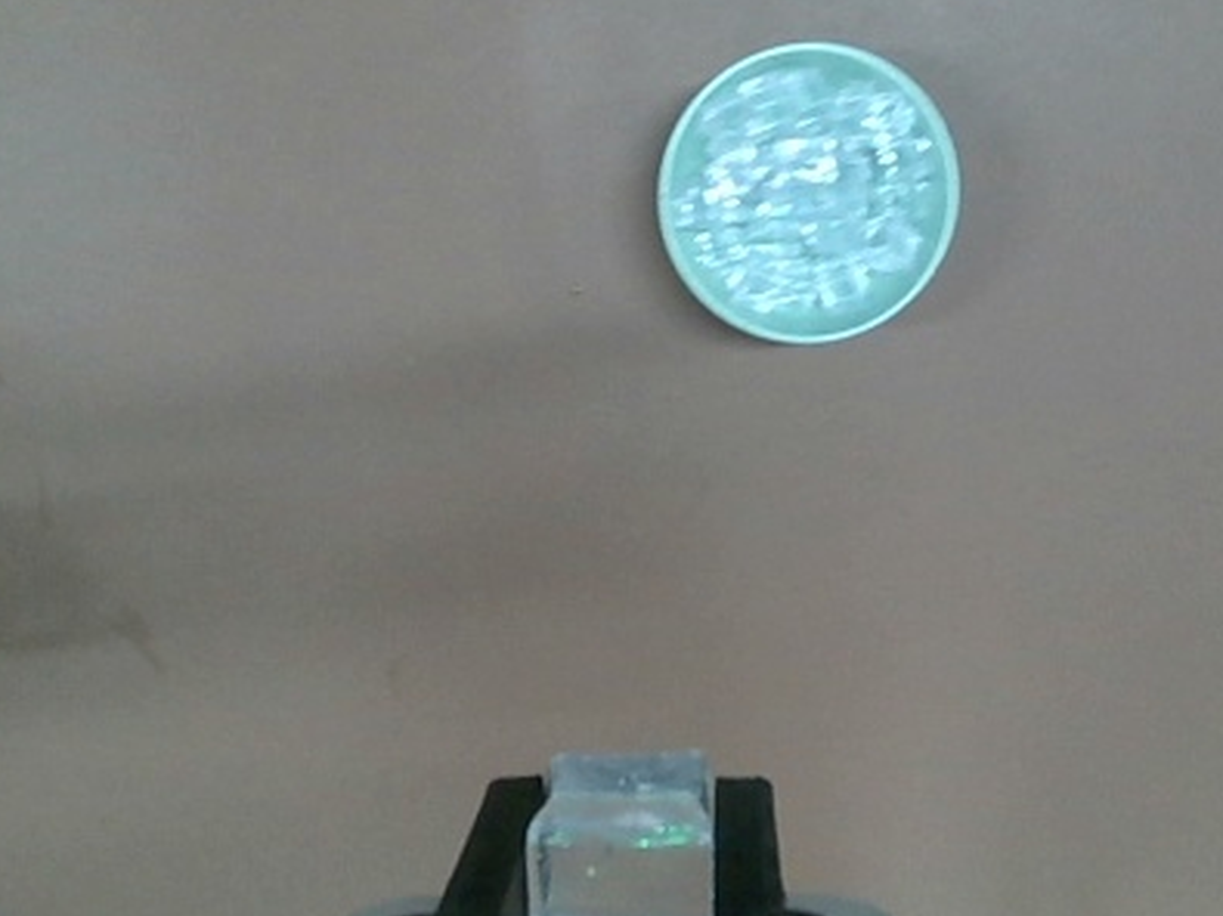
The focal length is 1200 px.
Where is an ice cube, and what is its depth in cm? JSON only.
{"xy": [623, 861], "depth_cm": 13.8}
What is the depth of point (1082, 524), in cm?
63.4
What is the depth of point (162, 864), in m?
0.67
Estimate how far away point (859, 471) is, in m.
0.63
